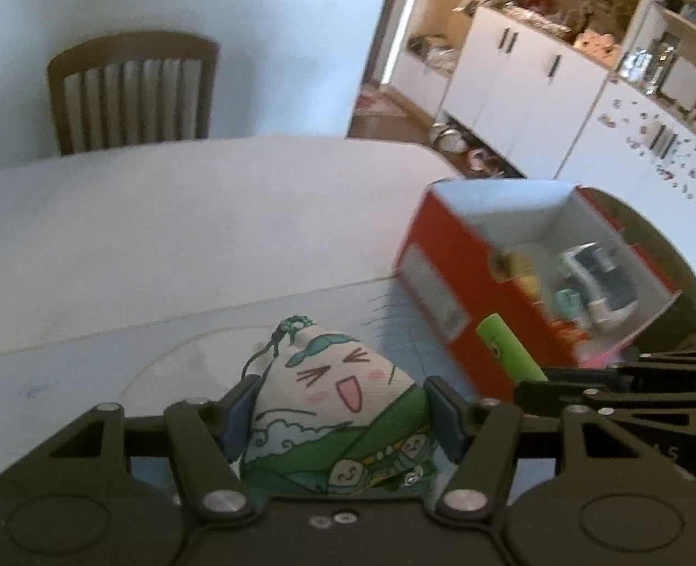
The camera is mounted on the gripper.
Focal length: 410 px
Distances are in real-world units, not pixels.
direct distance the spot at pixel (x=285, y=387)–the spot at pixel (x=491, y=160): 253 centimetres.
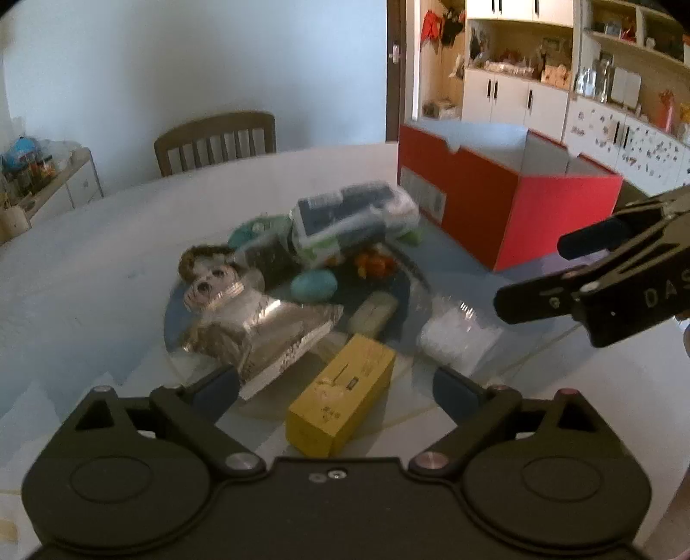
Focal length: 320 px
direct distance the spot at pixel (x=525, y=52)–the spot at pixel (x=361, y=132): 180 centimetres.
